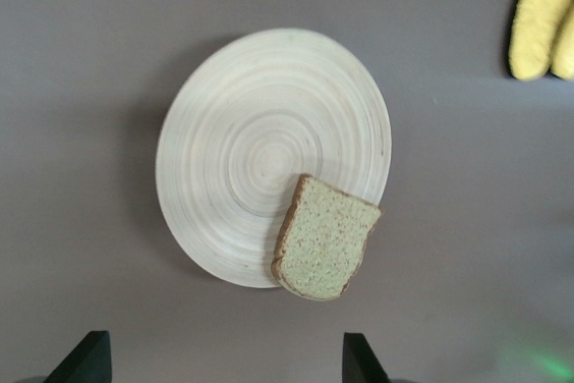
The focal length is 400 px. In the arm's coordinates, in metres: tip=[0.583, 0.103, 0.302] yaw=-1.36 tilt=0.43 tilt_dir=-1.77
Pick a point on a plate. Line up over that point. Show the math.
Plate: pixel (283, 105)
Going straight down, the gripper lands at: (134, 202)
Offset right in the picture: about 0.178 m
Offset up in the picture: about 0.099 m
Picture right, in the arm's axes = (cos(yaw), sin(yaw)) = (cos(-1.36), sin(-1.36)) = (0.209, -0.978)
Picture up, in the arm's axes = (-sin(yaw), cos(yaw)) = (0.978, 0.209)
Move = offset right * picture right + offset up * picture up = 0.178 * (0.209, -0.978) + 0.099 * (0.978, 0.209) = (0.134, -0.153) m
Target = tip + move = (0.583, 0.103) + (0.134, -0.153) = (0.717, -0.050) m
Length of the move = sqrt(0.134^2 + (-0.153)^2) = 0.203 m
Lined up before moving (within 0.02 m)? 0.203 >= 0.02, so no
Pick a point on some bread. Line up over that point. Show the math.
Bread: pixel (328, 225)
Going straight down, the gripper lands at: (134, 202)
Offset right in the picture: about 0.228 m
Offset up in the picture: about -0.048 m
Picture right, in the arm's axes = (cos(yaw), sin(yaw)) = (cos(-1.36), sin(-1.36)) = (0.209, -0.978)
Picture up, in the arm's axes = (-sin(yaw), cos(yaw)) = (0.978, 0.209)
Move = offset right * picture right + offset up * picture up = 0.228 * (0.209, -0.978) + (-0.048) * (0.978, 0.209) = (0.001, -0.233) m
Target = tip + move = (0.583, 0.103) + (0.001, -0.233) = (0.584, -0.130) m
Length of the move = sqrt(0.001^2 + (-0.233)^2) = 0.233 m
Lined up before moving (within 0.02 m)? 0.233 >= 0.02, so no
